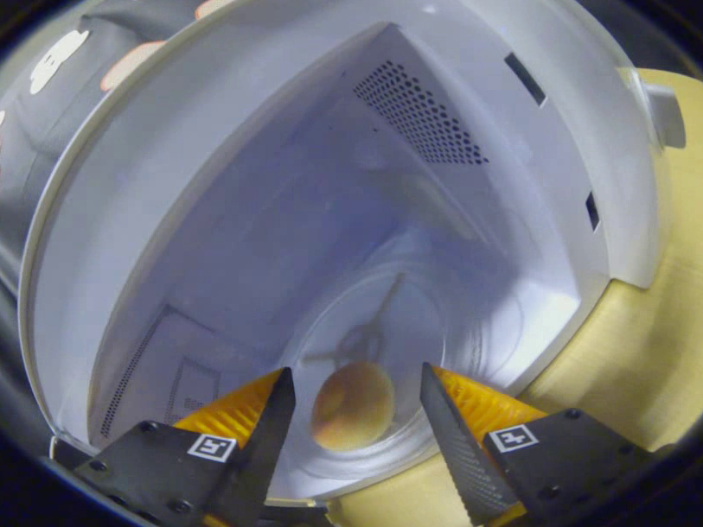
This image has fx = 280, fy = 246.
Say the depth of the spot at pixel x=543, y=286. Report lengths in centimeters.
14.4

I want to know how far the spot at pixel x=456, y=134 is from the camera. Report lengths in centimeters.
8.7

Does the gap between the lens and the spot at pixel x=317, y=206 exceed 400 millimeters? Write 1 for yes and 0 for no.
0

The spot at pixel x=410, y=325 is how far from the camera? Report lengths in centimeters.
21.8

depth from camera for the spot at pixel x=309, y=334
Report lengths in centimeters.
30.2

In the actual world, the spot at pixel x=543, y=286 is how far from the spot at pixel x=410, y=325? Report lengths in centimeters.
11.1

